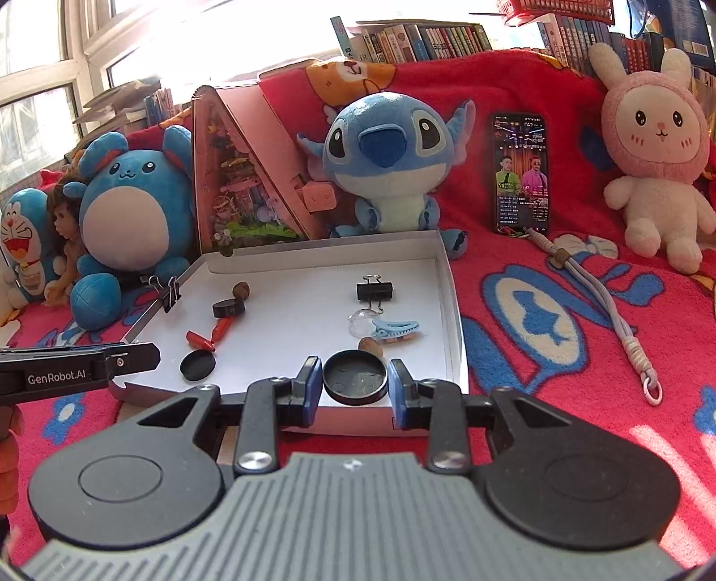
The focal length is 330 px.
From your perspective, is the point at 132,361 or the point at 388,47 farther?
the point at 388,47

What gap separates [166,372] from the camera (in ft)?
0.860

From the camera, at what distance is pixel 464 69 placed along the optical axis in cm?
35.8

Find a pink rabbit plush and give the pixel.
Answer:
(653, 148)

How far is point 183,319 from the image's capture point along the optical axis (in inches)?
13.08

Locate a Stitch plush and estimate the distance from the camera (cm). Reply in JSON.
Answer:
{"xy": [384, 151], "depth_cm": 30.7}

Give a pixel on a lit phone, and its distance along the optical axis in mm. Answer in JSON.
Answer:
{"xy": [521, 174], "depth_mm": 372}

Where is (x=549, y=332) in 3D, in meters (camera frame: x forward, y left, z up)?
(0.234, -0.157, -0.038)

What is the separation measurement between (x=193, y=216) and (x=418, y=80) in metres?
0.356

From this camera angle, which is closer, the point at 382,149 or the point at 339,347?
the point at 339,347

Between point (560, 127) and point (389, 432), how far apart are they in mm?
426

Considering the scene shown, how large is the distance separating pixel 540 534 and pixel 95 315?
0.458 m

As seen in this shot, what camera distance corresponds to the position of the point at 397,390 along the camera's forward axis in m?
0.112

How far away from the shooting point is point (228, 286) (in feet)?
1.245

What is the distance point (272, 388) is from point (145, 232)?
387 mm

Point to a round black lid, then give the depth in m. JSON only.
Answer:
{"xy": [355, 378], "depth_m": 0.154}

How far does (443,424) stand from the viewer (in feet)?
0.237

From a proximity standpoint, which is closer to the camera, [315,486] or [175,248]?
[315,486]

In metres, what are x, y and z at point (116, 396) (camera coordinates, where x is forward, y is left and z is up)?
(0.233, 0.215, -0.101)

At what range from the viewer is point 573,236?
34.7 centimetres

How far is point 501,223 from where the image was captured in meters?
0.394
